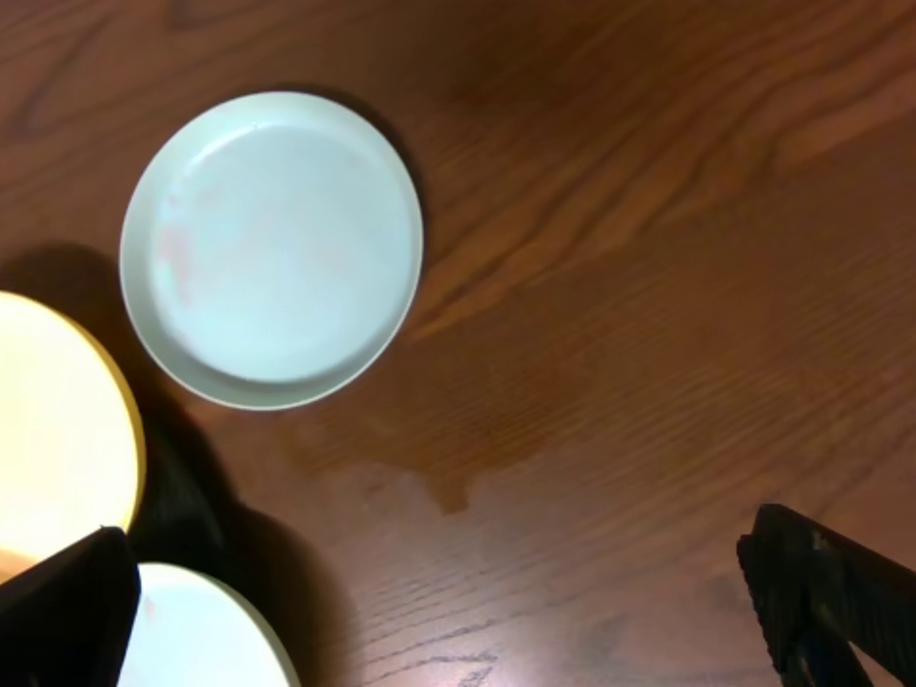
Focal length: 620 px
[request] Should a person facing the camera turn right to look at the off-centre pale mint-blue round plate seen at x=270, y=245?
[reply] yes
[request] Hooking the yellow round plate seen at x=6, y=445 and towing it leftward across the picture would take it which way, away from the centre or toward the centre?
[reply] away from the centre
